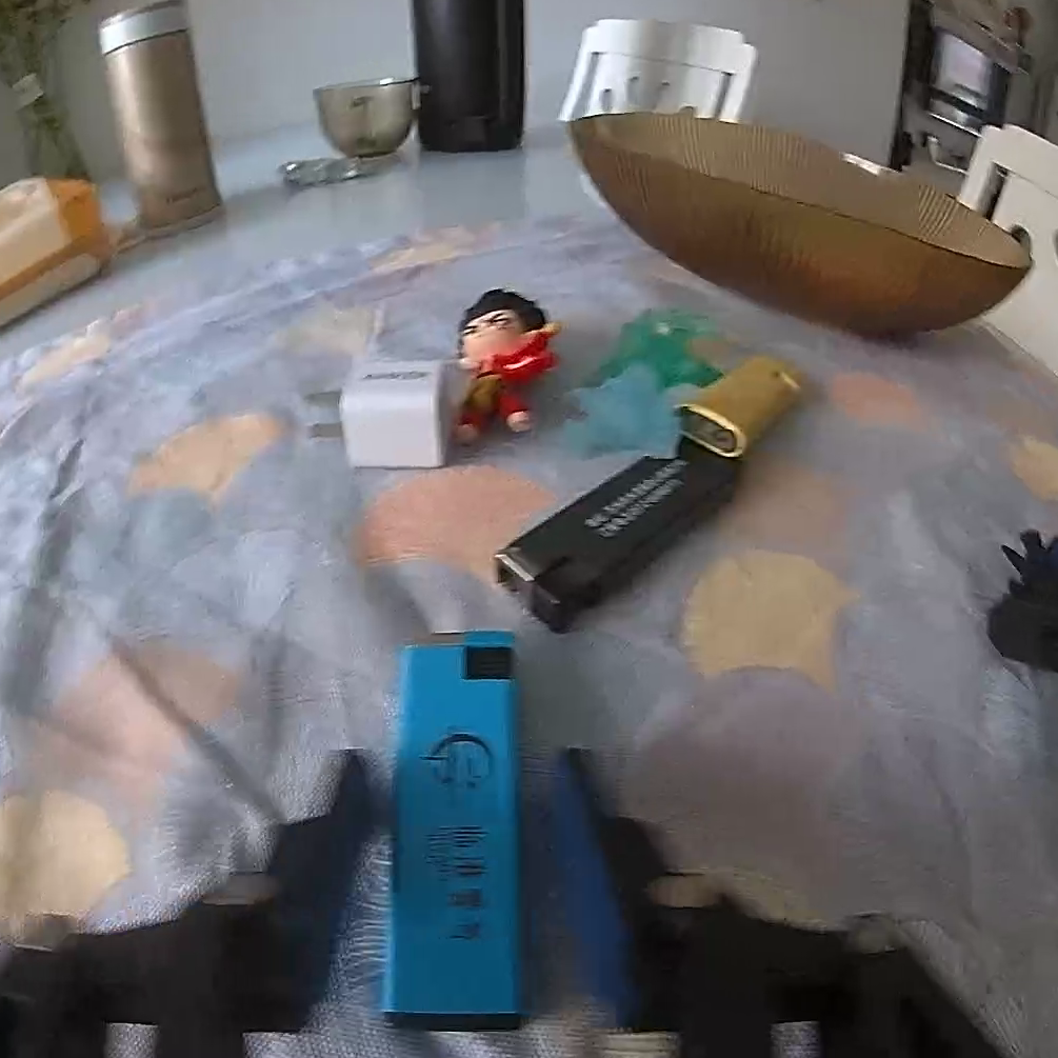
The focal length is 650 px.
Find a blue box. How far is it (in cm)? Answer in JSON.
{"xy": [455, 880], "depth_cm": 10.3}
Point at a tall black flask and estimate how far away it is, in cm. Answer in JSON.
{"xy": [455, 62], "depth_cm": 44.8}
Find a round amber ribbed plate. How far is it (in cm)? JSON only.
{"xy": [771, 215], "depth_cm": 19.0}
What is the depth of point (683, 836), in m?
0.118
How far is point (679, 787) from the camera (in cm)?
12.5
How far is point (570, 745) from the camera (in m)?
0.133
